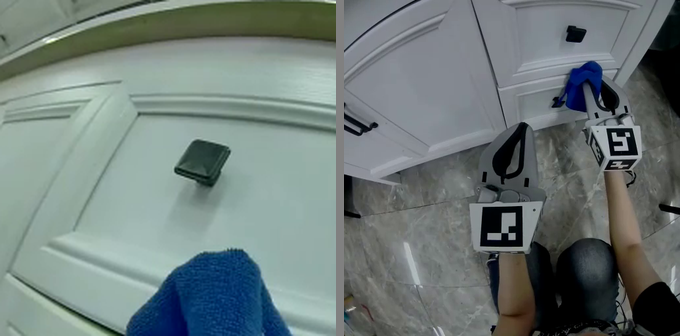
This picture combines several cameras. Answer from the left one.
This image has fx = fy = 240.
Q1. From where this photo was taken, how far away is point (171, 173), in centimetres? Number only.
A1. 18.4

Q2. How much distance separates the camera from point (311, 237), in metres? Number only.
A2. 0.116

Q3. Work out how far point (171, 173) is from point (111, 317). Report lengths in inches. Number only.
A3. 4.2

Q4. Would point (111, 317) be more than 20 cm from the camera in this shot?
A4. nope

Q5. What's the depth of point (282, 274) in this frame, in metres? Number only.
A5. 0.110

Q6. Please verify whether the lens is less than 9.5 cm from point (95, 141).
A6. nope

